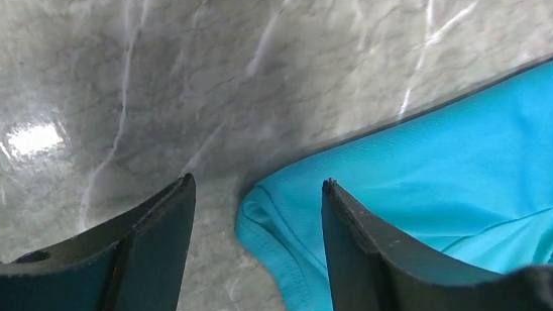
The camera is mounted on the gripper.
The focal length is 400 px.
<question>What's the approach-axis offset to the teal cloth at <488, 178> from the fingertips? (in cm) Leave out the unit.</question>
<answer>4.6</answer>
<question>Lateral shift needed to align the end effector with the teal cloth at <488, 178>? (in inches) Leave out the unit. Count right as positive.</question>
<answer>5.0</answer>
